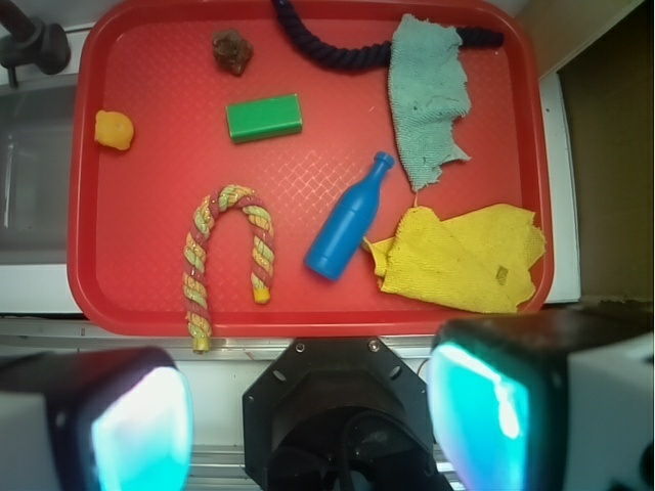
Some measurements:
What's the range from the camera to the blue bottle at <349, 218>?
256 mm
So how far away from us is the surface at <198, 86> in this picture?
288 mm
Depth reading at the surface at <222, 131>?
286 mm
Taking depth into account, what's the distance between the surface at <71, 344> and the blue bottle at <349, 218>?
257 mm
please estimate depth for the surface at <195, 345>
259 mm
